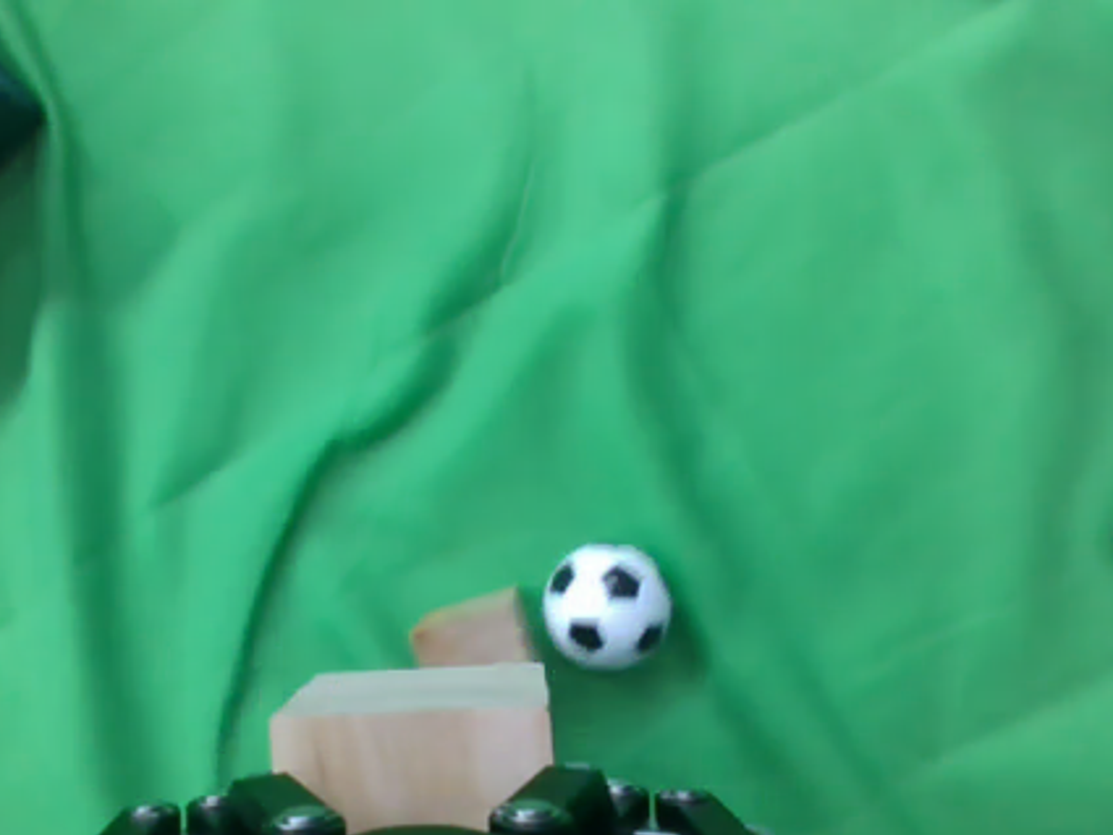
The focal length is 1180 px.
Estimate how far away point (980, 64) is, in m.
0.334
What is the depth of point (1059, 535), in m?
0.332
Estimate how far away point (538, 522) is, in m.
0.353
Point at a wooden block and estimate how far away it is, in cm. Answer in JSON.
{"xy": [472, 632], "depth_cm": 34.7}
